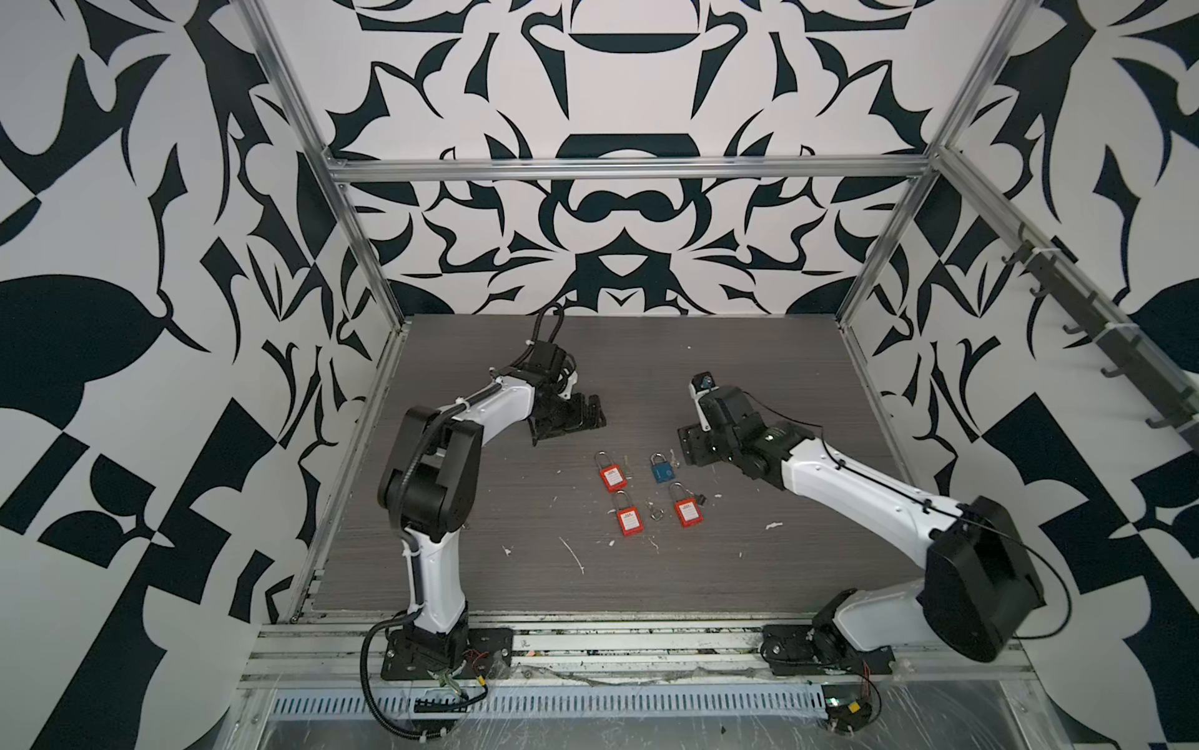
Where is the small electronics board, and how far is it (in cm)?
(843, 703), 72.4 cm
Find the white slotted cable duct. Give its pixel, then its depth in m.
(738, 698), 0.718 m
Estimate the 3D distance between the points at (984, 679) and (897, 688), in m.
0.14
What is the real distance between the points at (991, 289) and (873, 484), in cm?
55.5
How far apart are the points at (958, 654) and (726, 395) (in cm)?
35.8
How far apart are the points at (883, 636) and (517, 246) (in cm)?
98.9
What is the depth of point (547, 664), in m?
0.74
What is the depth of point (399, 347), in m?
1.24
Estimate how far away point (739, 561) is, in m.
0.85
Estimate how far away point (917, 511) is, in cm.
47.3
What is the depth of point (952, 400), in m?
0.91
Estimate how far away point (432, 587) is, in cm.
59.3
